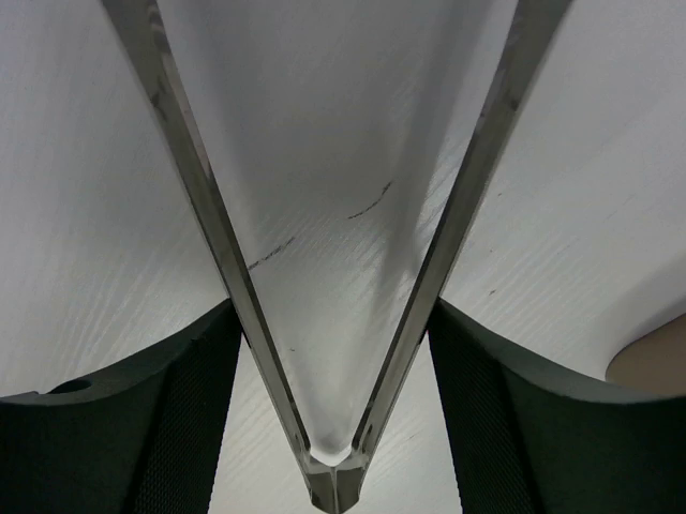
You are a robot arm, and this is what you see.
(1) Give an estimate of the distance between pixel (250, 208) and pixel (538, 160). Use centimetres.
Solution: 9.6
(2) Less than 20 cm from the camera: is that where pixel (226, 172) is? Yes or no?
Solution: yes
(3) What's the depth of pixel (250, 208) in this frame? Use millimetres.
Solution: 139
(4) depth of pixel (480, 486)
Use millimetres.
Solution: 96
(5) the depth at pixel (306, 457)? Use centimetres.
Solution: 21.2
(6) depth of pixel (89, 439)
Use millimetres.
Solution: 58
